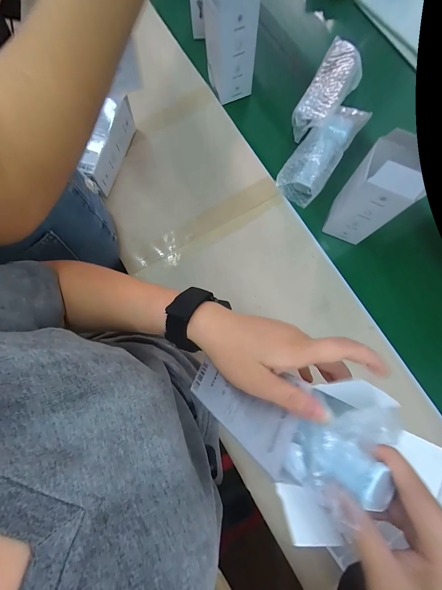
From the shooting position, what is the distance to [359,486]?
0.166m

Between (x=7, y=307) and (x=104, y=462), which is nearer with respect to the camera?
(x=104, y=462)

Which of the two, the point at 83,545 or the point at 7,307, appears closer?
the point at 83,545

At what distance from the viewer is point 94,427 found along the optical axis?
0.153 m

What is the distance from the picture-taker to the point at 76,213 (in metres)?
0.387

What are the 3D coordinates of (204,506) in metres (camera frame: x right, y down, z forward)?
(-0.012, 0.147, 0.185)

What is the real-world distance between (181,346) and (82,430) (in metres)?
0.104

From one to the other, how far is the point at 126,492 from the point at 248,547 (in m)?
0.591

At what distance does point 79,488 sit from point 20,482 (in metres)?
0.028

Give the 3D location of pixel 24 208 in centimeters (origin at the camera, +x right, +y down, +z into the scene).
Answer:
(-15.5, -6.8, 20.8)

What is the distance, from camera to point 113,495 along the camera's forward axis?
5.71 inches

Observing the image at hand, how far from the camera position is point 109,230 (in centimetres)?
45.6

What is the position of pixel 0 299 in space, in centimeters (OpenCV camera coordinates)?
(-16.1, 0.3, 19.2)

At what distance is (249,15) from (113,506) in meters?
0.639

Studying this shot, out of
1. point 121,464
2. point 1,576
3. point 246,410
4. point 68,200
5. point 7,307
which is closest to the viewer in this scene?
point 1,576

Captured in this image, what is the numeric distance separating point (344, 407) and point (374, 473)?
3.9 centimetres

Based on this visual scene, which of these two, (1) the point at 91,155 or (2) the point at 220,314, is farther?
(1) the point at 91,155

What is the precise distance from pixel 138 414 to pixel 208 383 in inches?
5.32

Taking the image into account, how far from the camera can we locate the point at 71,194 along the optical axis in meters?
0.355

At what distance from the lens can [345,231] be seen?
0.482 m

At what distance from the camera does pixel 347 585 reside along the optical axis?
0.212 m

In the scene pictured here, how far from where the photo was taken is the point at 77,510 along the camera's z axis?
0.440ft

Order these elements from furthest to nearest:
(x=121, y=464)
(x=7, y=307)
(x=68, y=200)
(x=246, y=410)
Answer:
(x=68, y=200) → (x=246, y=410) → (x=7, y=307) → (x=121, y=464)
